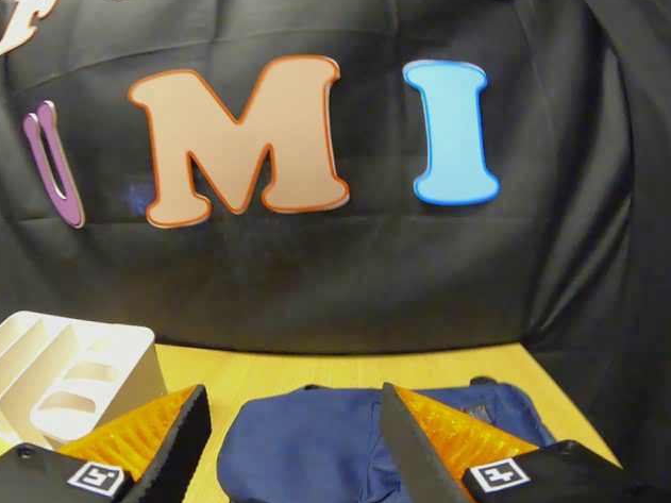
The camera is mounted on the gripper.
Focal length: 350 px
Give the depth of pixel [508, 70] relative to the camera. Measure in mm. 518 mm
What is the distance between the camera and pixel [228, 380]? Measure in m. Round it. 0.59 m
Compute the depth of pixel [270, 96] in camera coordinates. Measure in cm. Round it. 49 cm
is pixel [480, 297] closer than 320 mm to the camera No
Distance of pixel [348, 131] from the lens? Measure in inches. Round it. 21 in
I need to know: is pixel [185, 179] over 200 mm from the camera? Yes
